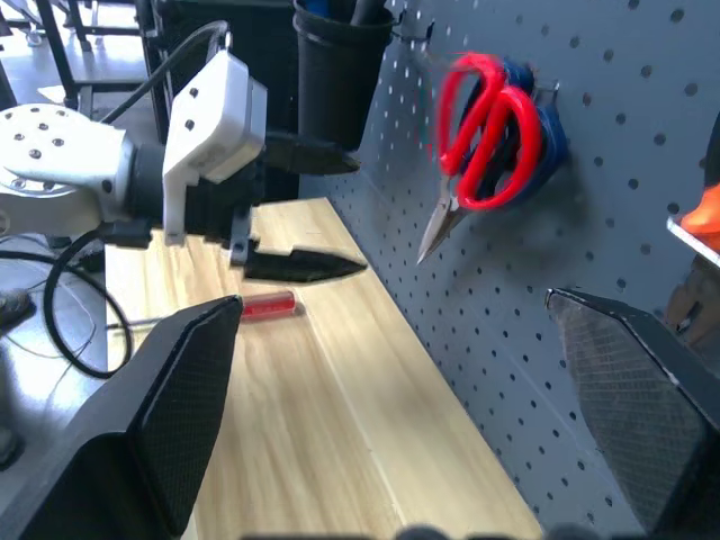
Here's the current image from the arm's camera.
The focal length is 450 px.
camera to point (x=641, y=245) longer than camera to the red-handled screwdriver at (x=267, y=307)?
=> nope
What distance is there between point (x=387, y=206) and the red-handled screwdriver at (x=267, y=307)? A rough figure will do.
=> 16 centimetres
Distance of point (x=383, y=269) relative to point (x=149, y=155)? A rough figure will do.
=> 31 centimetres
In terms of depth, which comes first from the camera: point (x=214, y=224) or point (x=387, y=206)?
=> point (x=214, y=224)
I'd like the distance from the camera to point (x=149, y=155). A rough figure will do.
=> 23 centimetres
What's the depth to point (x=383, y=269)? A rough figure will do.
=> 51 centimetres
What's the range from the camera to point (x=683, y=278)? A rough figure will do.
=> 21 centimetres
